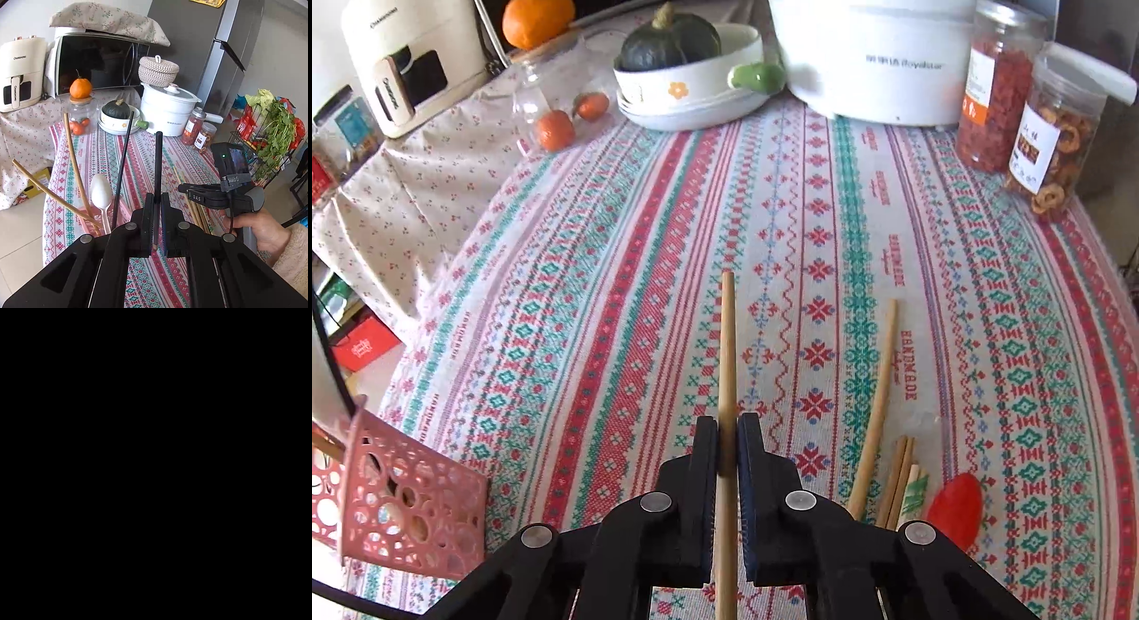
From the camera's viewpoint, is the black chopstick located at (158, 170) closer in than point (73, 190)?
=> Yes
How far off is point (171, 90) from whoever took this picture?
=> 55.2 cm
From the camera, how far is the white plastic spoon located at (101, 193)?
=> 19.0 cm
Where along the depth axis is point (248, 114), counting from the camera?
=> 53.6 cm
is the camera less than 70 cm away from point (194, 213)
=> Yes
How far apart, point to point, are the black chopstick located at (158, 170) and the white plastic spoon located at (101, 193)?
=> 10.4 cm
For this image, determine the depth of point (66, 85).
=> 45.4 cm
